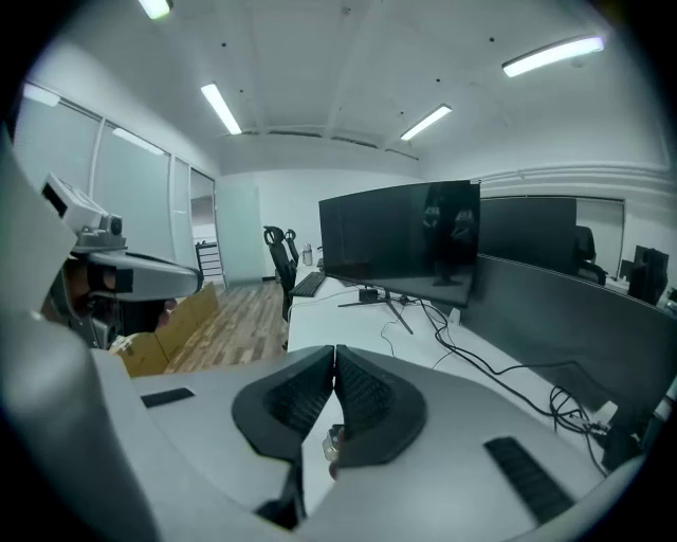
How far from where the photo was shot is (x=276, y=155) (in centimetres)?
306.8

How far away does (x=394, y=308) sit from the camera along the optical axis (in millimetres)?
615

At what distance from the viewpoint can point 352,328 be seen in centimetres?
54.0

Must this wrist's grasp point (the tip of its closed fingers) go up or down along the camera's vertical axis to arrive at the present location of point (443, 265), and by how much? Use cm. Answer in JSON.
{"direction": "up", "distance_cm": 6.4}

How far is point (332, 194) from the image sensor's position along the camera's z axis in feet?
11.484

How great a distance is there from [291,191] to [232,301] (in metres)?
2.604

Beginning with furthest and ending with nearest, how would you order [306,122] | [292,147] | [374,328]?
[292,147], [306,122], [374,328]

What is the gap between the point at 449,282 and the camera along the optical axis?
43.0 centimetres

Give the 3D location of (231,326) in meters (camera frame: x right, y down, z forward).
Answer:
(-1.427, 0.769, 1.819)

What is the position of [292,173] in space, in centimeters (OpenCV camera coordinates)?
(-104.8, -216.9, 323.4)

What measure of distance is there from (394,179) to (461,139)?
73.45 inches

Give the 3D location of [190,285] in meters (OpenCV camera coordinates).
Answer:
(-0.130, 0.015, 0.110)

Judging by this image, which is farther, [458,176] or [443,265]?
[458,176]

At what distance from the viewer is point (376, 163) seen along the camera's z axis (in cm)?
356.5

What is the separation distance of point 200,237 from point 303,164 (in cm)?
284.8

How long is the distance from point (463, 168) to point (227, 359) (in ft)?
16.214

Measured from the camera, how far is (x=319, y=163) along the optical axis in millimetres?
3320

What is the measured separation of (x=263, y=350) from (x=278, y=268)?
3.187 feet

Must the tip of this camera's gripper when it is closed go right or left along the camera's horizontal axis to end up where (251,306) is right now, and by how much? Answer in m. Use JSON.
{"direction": "left", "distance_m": 1.440}

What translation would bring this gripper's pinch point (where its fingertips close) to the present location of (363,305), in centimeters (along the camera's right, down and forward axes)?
(11.6, 11.0, 58.6)

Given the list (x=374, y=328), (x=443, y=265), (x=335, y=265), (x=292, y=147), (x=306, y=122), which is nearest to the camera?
(x=443, y=265)

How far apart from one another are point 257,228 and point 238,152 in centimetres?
186.7

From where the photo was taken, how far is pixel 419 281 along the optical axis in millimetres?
495

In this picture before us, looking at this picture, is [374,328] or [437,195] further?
[374,328]

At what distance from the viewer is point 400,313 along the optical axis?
601 mm

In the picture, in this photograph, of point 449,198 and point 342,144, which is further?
point 342,144

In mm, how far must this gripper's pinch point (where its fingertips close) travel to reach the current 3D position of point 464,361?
455
